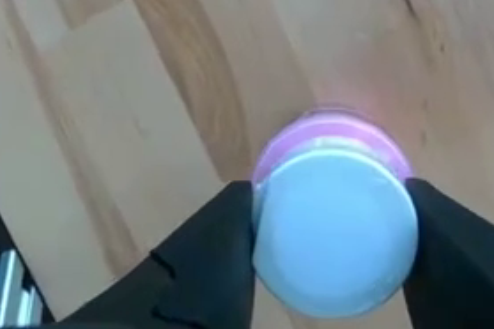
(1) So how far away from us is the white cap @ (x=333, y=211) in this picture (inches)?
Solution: Around 3.6 in
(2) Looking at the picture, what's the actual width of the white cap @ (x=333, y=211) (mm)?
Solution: Around 25 mm
